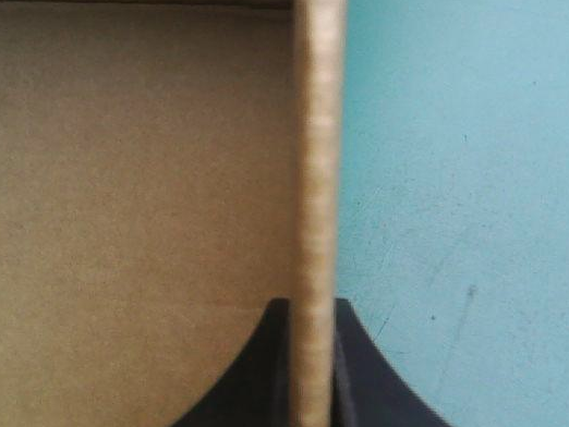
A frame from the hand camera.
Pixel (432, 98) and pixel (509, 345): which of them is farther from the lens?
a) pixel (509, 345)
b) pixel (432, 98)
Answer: b
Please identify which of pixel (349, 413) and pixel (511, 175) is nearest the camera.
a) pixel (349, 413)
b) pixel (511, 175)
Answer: a
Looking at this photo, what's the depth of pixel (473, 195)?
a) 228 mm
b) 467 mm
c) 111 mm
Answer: b
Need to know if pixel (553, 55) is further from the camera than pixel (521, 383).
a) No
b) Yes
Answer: b
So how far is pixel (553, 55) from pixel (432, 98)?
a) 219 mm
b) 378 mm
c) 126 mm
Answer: c
